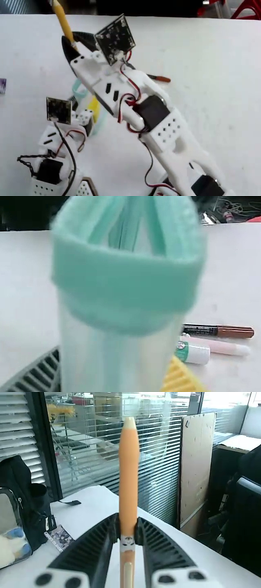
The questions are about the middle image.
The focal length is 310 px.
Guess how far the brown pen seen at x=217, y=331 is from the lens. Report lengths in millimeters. approximately 329 mm
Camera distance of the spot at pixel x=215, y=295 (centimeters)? approximately 38 cm
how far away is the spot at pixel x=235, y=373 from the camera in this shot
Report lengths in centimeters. approximately 30 cm
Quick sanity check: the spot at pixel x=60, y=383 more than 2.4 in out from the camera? yep
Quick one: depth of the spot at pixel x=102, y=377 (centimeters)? approximately 9 cm
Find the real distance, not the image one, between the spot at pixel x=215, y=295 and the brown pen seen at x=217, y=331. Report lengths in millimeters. approximately 65 mm
